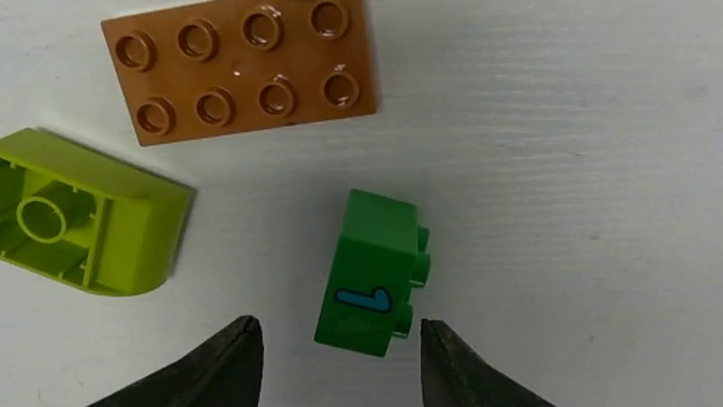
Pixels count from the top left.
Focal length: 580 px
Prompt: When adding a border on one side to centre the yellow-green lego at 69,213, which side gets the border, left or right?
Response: Left

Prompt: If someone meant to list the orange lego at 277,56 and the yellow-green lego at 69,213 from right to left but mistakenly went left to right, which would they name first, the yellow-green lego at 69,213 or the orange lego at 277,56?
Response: The yellow-green lego

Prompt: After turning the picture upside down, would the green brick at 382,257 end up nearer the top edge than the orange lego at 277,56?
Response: Yes

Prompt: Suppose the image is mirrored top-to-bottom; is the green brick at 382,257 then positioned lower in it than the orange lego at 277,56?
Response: No

